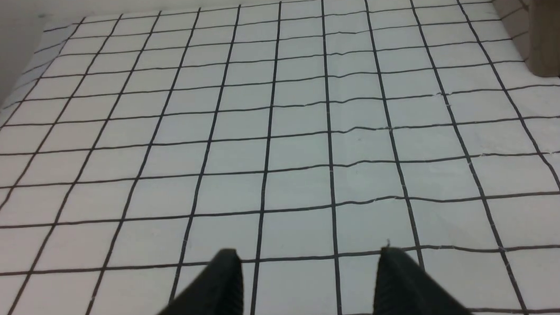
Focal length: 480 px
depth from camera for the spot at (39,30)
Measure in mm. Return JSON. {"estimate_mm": 605}
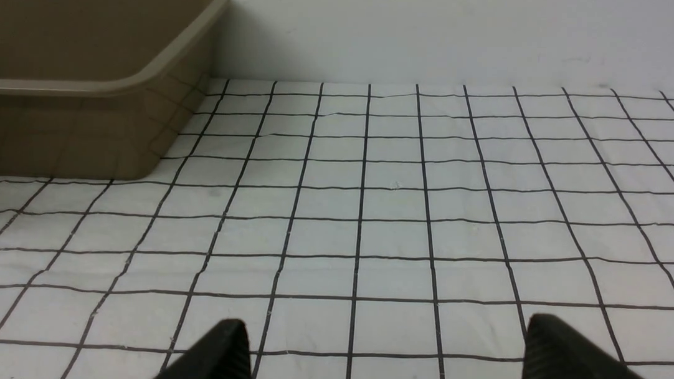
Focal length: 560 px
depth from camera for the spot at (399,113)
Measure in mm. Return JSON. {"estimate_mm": 524}
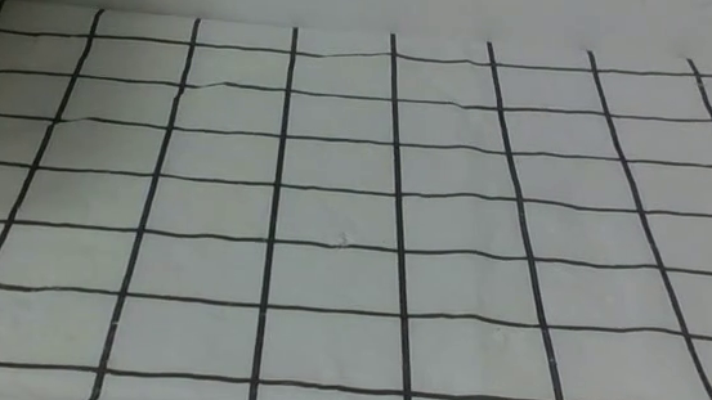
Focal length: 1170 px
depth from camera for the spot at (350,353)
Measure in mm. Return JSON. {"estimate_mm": 372}
